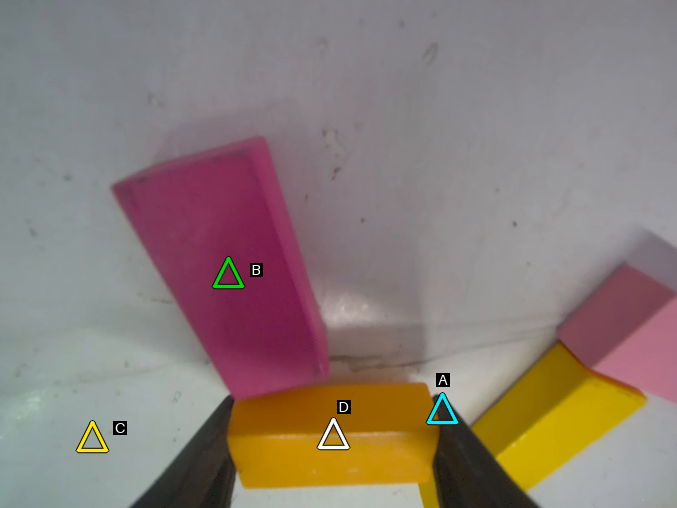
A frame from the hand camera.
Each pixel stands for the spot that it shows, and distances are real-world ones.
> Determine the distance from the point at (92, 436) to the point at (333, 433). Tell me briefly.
Roughly 0.099 m.
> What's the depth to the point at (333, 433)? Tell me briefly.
0.079 m or so.
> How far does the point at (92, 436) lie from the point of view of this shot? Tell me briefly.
I'd say 0.109 m.
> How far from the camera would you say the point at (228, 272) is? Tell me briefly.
Around 0.062 m.
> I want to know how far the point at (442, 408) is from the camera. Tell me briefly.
0.087 m or so.
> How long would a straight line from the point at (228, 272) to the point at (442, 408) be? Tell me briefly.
That's roughly 0.073 m.
